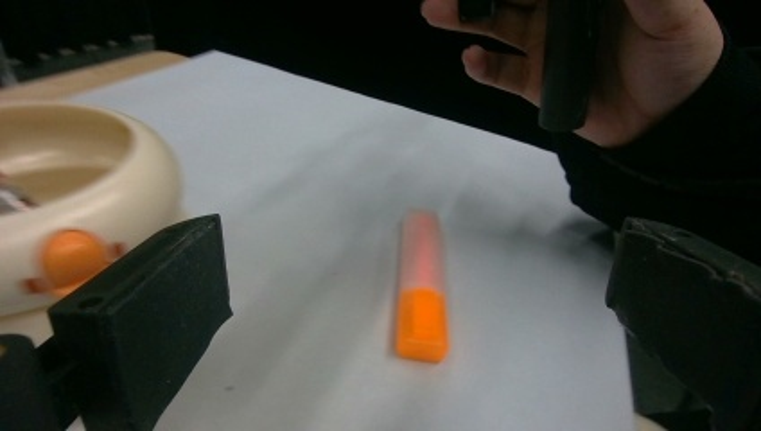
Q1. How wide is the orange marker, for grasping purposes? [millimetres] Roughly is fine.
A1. 26 mm

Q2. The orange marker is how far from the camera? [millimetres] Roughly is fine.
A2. 210 mm

